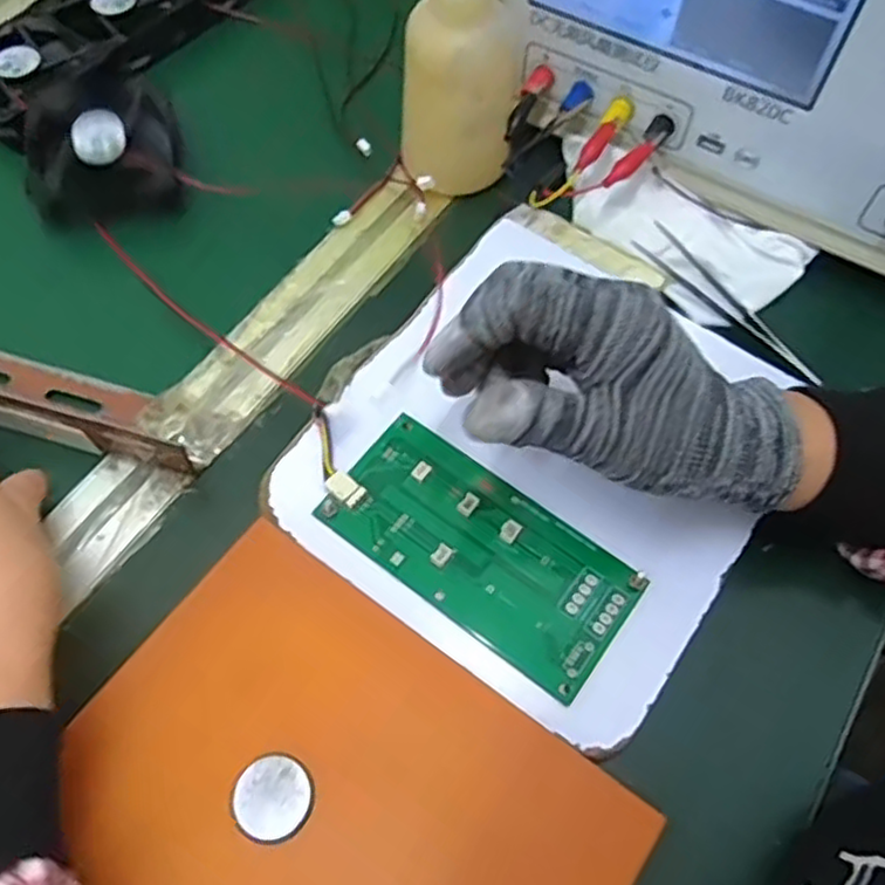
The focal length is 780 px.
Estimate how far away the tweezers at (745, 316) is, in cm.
41.2
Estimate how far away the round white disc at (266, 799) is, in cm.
28.6
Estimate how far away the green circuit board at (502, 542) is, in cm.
33.6
